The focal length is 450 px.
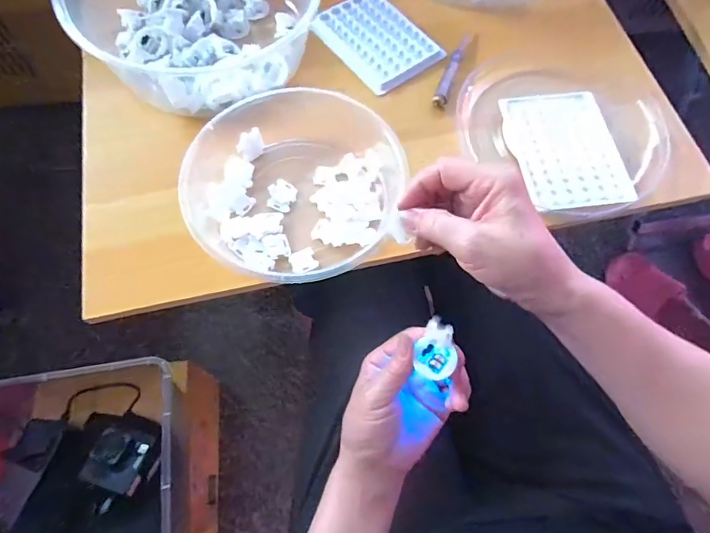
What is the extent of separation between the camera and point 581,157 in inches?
16.87

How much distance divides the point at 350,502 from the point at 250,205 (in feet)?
0.86

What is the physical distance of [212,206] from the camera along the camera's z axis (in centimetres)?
40.2

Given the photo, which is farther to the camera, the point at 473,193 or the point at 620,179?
the point at 620,179

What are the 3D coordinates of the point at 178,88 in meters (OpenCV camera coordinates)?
(-0.173, -0.174, 0.441)

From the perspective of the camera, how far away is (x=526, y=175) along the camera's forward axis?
42.2cm

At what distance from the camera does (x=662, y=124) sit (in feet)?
1.43

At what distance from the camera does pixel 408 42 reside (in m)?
0.49

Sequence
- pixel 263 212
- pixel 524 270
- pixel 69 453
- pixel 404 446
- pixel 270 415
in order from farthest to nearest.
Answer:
pixel 270 415 → pixel 69 453 → pixel 263 212 → pixel 404 446 → pixel 524 270

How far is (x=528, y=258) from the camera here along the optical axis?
10.97 inches

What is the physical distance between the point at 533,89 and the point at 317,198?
0.27 m

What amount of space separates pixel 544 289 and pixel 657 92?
0.32 meters

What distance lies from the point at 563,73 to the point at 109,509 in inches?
29.98

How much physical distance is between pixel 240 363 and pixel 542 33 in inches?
29.40

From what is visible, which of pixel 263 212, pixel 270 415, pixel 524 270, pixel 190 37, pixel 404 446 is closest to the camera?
pixel 524 270

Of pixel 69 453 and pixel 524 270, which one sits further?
pixel 69 453

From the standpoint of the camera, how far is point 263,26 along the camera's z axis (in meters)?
0.49

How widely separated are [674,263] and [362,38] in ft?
3.11

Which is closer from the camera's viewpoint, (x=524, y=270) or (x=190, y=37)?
(x=524, y=270)

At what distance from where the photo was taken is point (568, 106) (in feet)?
1.49

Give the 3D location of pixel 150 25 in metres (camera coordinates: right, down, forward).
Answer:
(-0.215, -0.253, 0.472)

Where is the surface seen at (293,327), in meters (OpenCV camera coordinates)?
(-0.125, 0.125, 0.914)

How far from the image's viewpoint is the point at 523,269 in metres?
0.28
